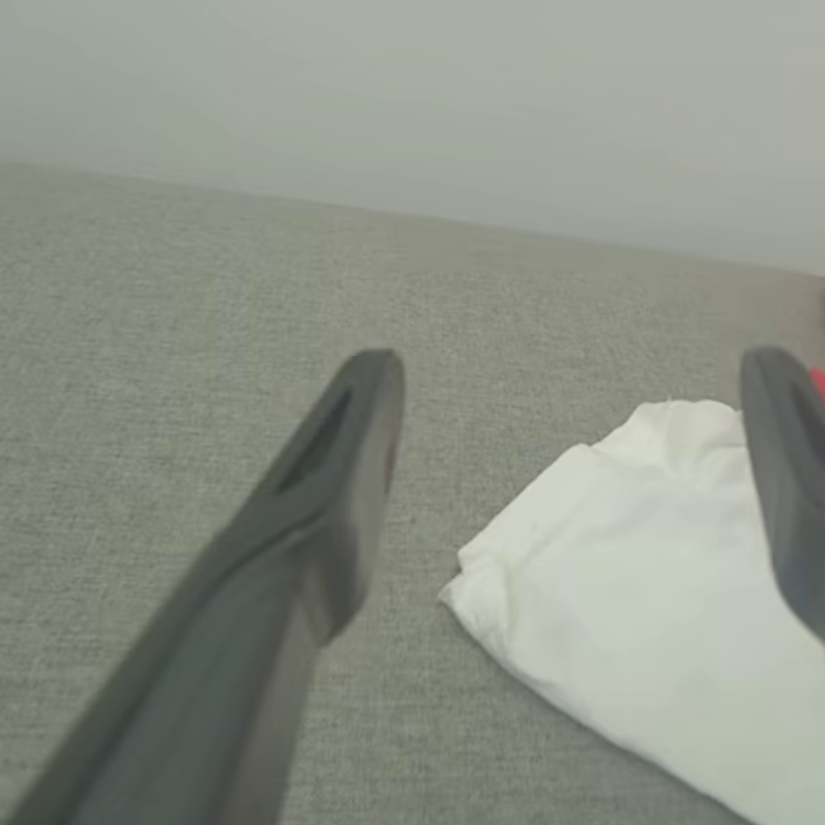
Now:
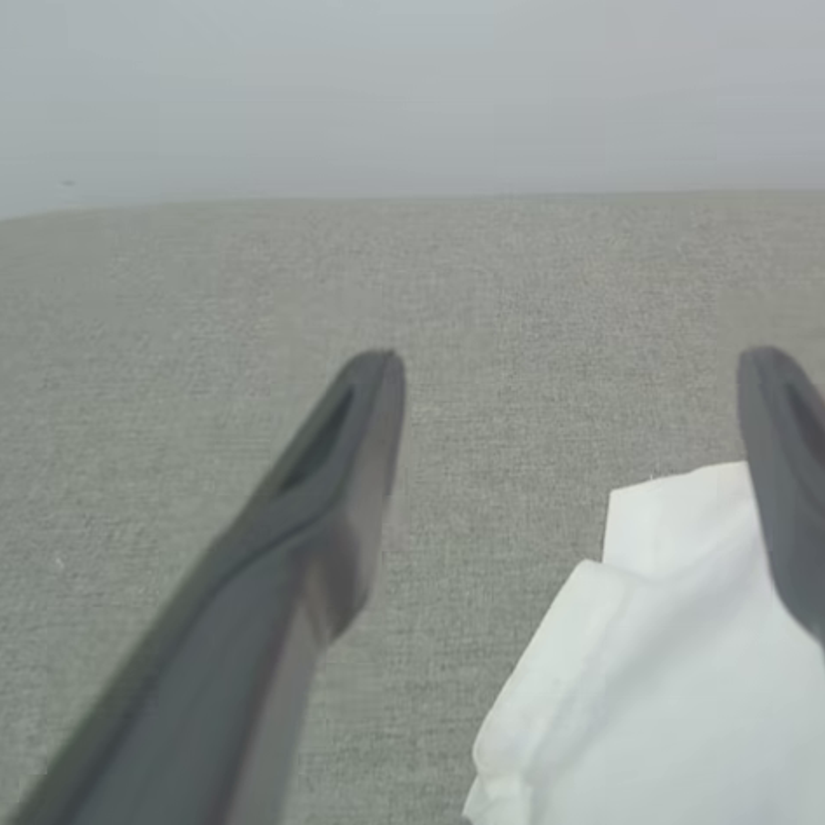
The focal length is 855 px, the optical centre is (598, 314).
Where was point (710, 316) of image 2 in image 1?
[464, 334]
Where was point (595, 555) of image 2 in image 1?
hidden
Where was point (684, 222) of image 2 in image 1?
[461, 247]
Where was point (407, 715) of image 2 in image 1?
out of view
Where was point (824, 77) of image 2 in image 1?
[629, 142]
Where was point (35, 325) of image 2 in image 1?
out of view
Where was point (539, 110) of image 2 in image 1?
[340, 126]
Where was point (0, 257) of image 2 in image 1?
out of view
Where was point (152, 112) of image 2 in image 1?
out of view
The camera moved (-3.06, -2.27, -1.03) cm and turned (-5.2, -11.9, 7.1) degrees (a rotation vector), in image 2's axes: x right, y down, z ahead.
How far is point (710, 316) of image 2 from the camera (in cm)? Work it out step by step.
Same point in image 1: (464, 334)
Lens distortion: small
Corrected for the turn = (464, 334) rotated by (5.2, 11.9, -7.1) degrees = (641, 262)
Disparity in x = 641 - 710 = -69 px
Pixels from centre = 641 - 598 = 43 px
Depth = (focal length * move right - pixels from centre * move ahead) / disparity = (855 * (-3.06) - 43 * (-1.03)) / (-69) = (-2616.3 - (-44.29)) / (-69) = -2572.01 / (-69) = 37.3 cm
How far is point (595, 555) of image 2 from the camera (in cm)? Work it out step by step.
Same point in image 1: hidden, so can't triangulate
Depth by eye ≈ 26.6 cm
